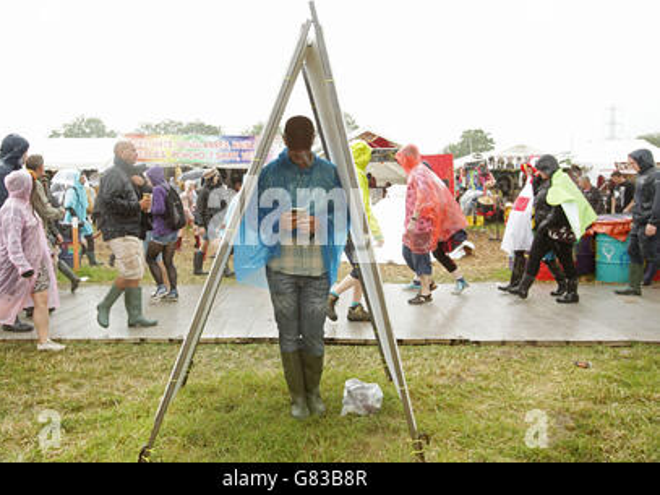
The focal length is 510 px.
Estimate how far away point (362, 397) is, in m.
3.426
